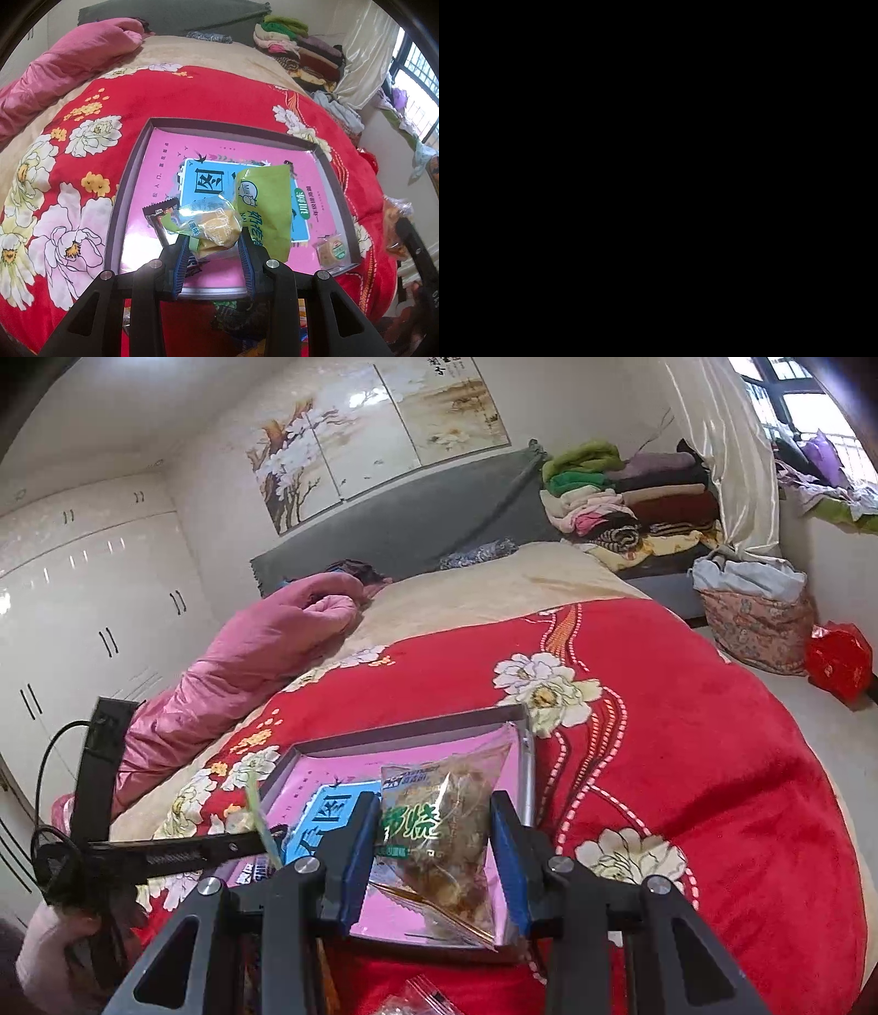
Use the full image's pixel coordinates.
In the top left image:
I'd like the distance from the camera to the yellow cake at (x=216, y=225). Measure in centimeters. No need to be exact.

11 cm

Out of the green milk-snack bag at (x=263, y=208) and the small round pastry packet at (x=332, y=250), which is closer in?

The green milk-snack bag

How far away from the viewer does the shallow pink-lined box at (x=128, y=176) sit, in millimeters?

176 mm

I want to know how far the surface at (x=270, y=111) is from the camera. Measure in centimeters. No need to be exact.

36 cm

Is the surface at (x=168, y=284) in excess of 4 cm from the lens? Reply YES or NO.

YES

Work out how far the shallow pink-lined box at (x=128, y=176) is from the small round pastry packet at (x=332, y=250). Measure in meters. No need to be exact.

0.26 m

